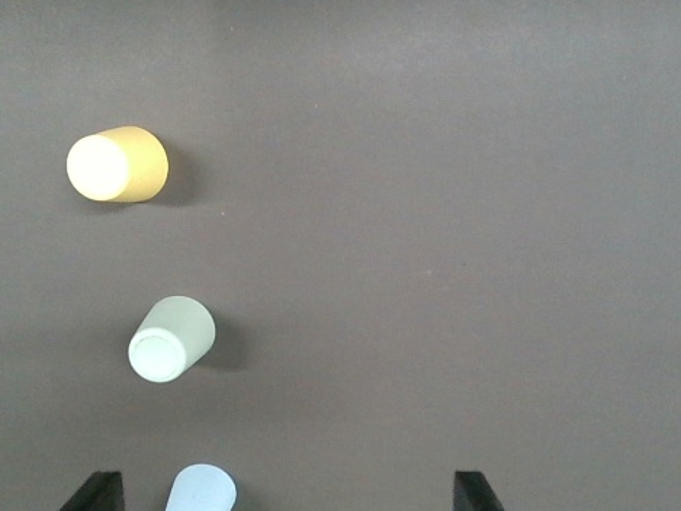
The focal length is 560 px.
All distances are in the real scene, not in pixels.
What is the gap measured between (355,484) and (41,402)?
1.240 feet

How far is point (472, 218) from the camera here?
0.58m

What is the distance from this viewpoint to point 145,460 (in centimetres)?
63.9

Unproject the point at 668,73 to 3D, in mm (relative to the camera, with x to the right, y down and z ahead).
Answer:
(311, -172, 558)

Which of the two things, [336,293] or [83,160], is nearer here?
[83,160]

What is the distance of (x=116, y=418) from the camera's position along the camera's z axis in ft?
2.06

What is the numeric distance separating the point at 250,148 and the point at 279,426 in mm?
309

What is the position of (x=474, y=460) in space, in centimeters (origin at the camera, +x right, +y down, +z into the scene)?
(15.4, 23.7, 64.0)

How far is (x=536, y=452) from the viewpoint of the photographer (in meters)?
0.64

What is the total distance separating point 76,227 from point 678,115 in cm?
61.6

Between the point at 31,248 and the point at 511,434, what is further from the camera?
the point at 511,434

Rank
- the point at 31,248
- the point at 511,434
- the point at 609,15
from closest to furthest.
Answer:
the point at 609,15 → the point at 31,248 → the point at 511,434

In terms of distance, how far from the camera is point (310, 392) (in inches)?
24.51

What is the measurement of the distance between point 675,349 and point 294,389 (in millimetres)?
417

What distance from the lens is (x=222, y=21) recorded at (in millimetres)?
546

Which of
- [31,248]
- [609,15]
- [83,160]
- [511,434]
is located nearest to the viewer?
[83,160]

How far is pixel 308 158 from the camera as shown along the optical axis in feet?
1.87

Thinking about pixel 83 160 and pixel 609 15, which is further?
pixel 609 15

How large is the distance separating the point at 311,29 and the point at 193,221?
0.22 metres

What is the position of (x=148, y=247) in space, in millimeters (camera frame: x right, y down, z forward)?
(-204, -8, 589)

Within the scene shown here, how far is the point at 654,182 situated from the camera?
1.897 feet

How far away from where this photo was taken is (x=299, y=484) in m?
0.65

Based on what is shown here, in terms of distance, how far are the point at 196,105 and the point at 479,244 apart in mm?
319
